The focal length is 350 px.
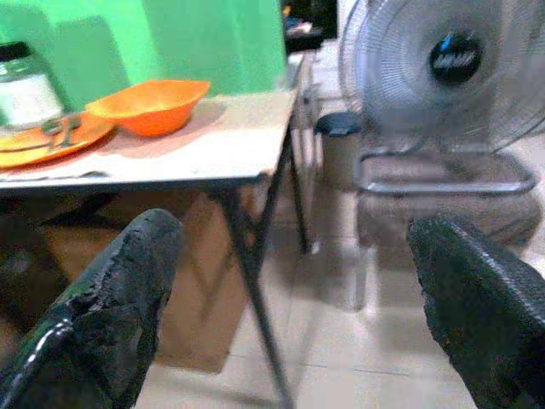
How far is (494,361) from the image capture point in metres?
0.07

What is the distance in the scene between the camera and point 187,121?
23.40 inches

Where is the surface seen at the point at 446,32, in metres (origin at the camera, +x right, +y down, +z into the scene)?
(0.322, -0.311, 0.633)

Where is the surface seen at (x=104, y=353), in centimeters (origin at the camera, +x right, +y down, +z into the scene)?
(-3.0, 2.7, 6.2)

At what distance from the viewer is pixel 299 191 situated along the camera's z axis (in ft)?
3.56

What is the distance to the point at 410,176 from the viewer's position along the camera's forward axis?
32.91 inches

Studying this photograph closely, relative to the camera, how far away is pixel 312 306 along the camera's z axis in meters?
1.03

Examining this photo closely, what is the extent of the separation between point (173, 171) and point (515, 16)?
64.8 centimetres

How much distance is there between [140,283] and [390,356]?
0.94 meters

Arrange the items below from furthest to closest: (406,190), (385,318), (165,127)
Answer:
(385,318) > (406,190) > (165,127)

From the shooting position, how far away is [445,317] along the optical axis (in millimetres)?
81

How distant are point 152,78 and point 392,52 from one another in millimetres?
490

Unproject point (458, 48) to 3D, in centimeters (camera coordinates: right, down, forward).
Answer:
(34.5, -28.2, 63.4)

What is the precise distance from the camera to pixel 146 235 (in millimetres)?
80

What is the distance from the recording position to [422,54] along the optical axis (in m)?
0.66

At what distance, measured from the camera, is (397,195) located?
0.78m

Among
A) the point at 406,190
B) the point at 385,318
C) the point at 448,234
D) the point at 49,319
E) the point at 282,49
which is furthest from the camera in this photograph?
the point at 385,318

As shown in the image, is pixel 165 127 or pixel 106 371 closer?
pixel 106 371

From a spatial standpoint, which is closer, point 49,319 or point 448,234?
point 49,319

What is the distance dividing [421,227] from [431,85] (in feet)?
2.27

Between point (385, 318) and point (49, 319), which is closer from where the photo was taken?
point (49, 319)

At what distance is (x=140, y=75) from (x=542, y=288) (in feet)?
2.58
